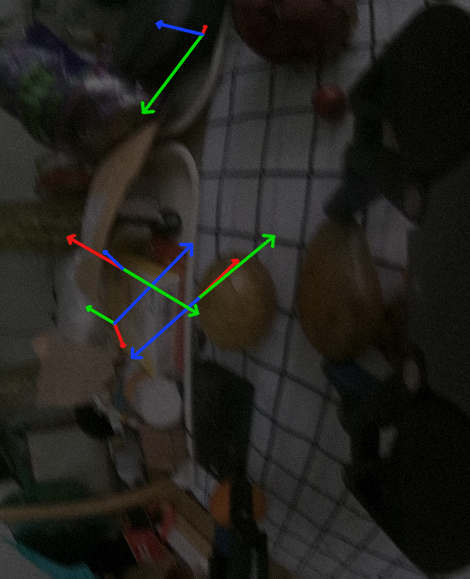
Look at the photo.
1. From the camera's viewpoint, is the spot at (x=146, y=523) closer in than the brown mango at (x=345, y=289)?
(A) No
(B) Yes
(A)
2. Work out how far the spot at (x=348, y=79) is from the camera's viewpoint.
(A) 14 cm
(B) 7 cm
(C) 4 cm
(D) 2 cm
(A)
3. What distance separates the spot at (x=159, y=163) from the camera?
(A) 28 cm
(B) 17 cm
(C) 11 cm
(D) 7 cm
(A)
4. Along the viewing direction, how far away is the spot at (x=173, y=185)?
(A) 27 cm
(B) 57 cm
(A)
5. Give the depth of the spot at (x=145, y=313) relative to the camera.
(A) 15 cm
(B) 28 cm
(B)
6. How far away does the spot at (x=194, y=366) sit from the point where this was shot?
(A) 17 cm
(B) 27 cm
(B)
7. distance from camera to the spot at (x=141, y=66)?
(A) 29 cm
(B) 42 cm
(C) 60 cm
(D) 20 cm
(D)
